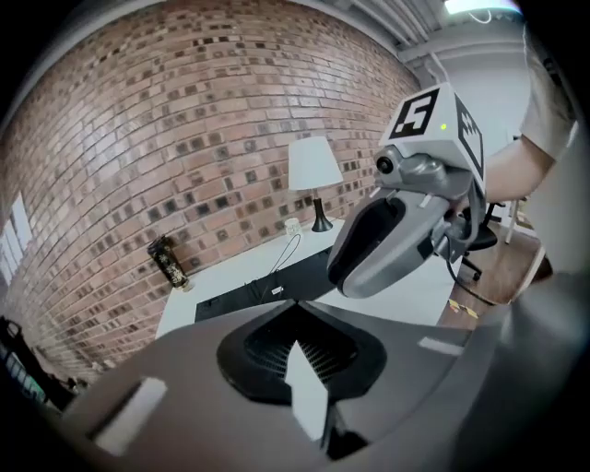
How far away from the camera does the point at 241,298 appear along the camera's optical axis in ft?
1.004

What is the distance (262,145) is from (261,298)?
561mm

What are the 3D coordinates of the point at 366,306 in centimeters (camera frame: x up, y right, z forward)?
(-14.5, 14.2, 24.0)

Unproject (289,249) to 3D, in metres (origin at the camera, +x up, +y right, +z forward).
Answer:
(-0.059, -0.018, 0.524)

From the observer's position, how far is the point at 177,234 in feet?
1.475

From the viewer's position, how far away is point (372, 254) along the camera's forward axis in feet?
0.288

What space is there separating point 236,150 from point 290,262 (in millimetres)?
470

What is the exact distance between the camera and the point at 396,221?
87 millimetres

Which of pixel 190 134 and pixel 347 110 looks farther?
pixel 347 110

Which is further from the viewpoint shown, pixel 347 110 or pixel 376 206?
pixel 347 110

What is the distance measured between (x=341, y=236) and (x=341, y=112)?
0.884 meters

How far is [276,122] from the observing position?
1.655 ft

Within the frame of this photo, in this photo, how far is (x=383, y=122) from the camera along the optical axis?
808 mm

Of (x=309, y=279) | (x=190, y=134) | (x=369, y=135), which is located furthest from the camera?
(x=369, y=135)

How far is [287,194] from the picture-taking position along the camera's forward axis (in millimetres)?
620

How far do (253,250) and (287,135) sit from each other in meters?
0.535

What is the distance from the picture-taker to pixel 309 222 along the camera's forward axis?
713 mm

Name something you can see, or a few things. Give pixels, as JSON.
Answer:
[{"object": "brick wall", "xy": [138, 138]}]
